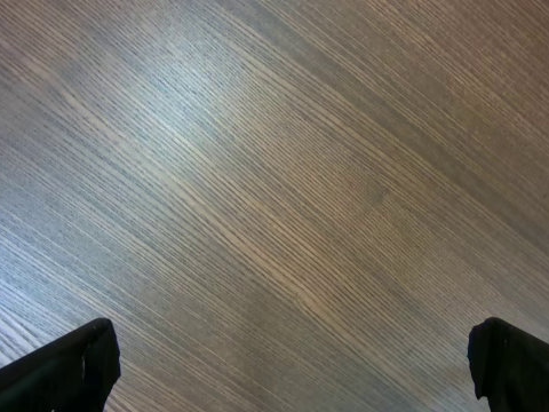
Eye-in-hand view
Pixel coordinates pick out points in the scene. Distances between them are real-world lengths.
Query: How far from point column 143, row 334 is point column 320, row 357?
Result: 11.8cm
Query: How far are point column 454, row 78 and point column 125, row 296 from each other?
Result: 26.5cm
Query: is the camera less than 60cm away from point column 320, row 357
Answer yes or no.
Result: Yes
